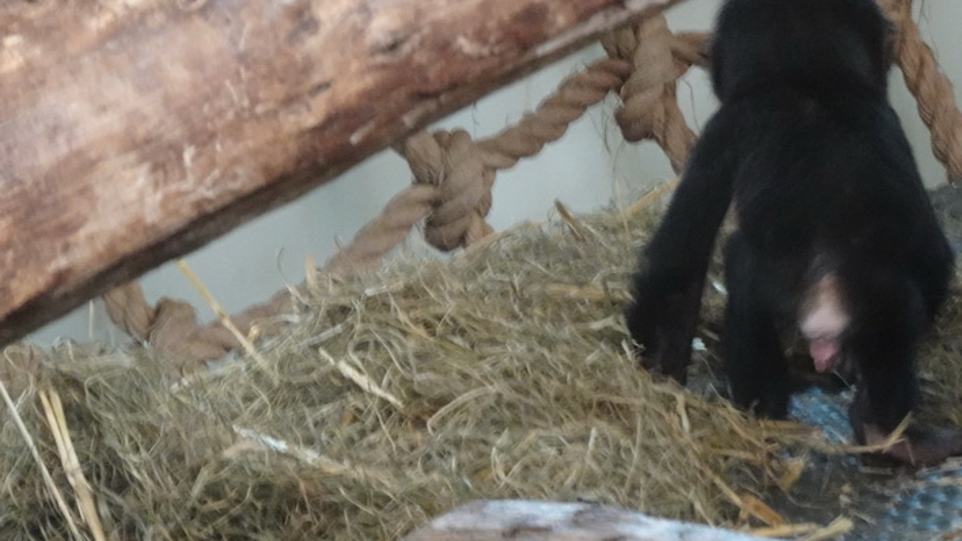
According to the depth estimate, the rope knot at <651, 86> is 228 cm from the camera.
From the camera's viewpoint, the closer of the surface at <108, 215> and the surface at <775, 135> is the surface at <108, 215>.
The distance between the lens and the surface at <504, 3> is 117 cm.
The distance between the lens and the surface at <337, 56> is 116 cm.
